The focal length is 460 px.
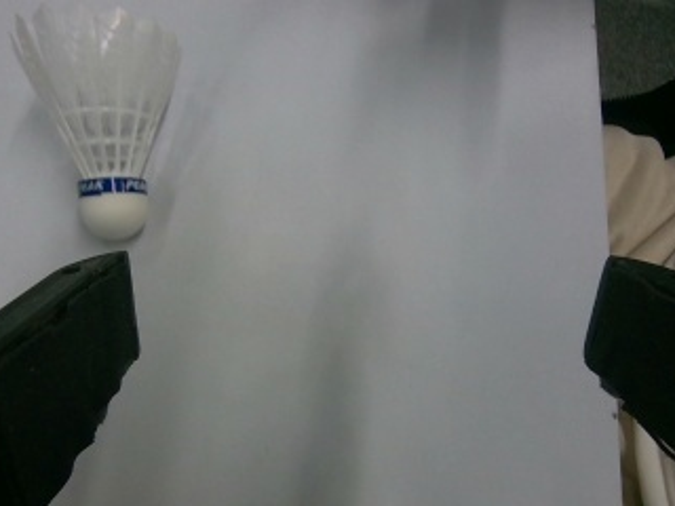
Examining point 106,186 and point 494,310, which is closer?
point 106,186

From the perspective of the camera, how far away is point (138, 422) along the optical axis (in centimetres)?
17.1

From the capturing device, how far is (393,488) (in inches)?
6.89

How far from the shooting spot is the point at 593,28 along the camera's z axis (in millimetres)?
251

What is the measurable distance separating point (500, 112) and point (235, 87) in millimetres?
131

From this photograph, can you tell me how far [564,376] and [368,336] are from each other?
84mm

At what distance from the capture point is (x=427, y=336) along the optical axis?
0.194 m

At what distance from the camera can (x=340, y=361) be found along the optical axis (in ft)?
0.612

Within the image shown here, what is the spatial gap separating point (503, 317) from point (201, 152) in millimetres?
152

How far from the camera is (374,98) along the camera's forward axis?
0.738 feet

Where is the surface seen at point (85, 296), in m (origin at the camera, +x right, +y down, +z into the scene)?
(-0.040, 0.007, 0.070)

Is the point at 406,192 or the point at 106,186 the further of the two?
the point at 406,192

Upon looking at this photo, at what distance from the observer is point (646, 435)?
0.224 meters

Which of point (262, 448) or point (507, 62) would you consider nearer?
point (262, 448)

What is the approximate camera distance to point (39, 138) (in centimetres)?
20.0

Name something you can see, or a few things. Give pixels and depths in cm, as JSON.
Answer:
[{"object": "shuttlecock", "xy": [104, 117], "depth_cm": 16.6}]

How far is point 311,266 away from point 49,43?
0.127 metres

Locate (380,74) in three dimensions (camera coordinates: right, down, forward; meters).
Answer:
(0.021, -0.089, 0.229)
